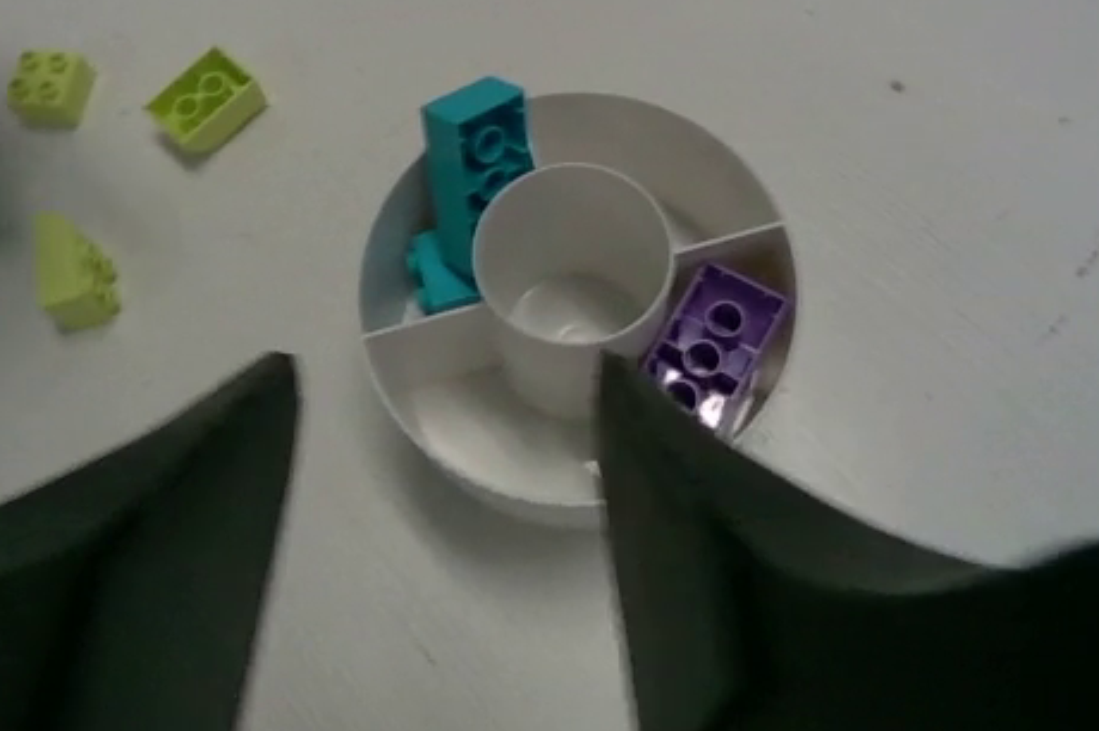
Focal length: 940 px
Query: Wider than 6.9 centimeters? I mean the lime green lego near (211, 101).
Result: Nope.
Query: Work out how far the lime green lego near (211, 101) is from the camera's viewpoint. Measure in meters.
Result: About 0.45 meters.
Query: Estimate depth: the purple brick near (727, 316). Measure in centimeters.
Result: About 32 centimeters.
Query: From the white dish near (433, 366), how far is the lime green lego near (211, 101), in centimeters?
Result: About 19 centimeters.
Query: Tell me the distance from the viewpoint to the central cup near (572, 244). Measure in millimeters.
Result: About 336 millimeters.
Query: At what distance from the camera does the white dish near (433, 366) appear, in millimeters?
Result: About 347 millimeters.
